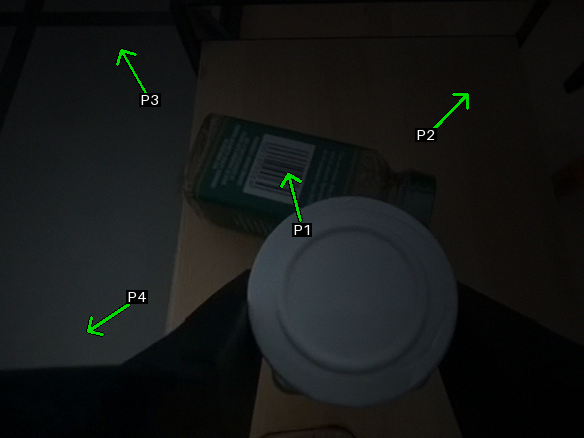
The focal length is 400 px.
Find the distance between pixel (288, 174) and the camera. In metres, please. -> Approximately 0.16 m.
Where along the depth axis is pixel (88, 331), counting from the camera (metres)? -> Approximately 1.12 m.
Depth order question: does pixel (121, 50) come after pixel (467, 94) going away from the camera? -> Yes.
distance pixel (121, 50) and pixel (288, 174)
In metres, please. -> Approximately 1.55 m.
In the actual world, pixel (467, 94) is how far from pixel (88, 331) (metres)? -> Approximately 1.19 m.
